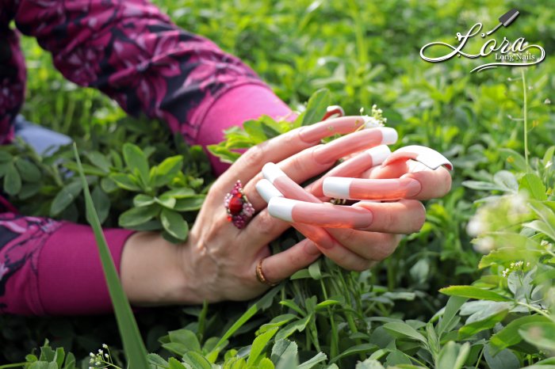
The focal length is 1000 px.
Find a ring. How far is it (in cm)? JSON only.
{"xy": [238, 207], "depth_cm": 63.8}
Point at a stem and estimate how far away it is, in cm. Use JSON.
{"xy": [525, 119], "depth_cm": 63.3}
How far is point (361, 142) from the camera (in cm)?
61.0
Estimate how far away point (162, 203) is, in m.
0.678
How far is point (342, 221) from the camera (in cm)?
57.1
